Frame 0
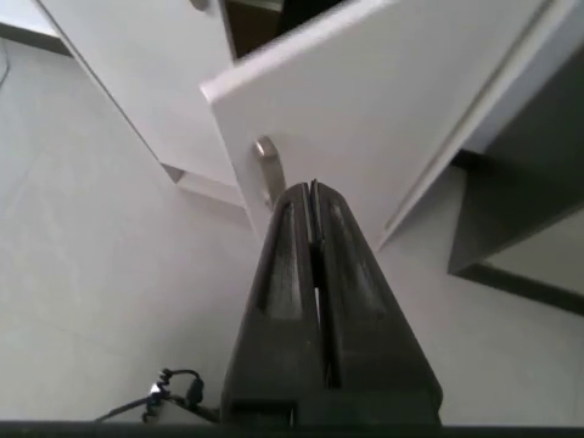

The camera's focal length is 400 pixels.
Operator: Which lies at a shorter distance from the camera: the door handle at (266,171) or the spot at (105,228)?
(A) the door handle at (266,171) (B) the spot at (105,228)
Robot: (A)
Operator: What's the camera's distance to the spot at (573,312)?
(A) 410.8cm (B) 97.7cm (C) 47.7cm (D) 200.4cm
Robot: (B)
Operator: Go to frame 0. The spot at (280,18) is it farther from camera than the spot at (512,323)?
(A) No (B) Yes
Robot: (A)
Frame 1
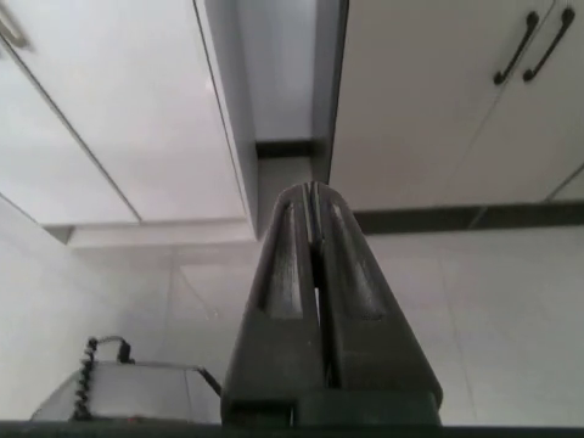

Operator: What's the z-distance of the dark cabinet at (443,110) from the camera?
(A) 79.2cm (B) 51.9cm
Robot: (A)
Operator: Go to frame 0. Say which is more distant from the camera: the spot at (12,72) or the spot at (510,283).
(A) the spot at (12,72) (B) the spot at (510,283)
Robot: (A)
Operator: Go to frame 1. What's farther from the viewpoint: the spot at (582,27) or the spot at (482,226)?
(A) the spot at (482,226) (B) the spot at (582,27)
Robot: (A)
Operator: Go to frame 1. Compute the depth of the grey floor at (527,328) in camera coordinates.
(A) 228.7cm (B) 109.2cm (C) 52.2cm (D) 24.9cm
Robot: (B)
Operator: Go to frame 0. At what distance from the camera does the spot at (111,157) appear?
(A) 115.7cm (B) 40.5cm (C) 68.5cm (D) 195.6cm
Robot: (A)
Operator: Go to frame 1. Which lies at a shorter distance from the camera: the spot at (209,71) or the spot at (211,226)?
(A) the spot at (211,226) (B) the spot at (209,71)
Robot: (B)
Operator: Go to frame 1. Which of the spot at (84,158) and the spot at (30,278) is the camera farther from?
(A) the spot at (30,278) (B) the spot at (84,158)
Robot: (A)
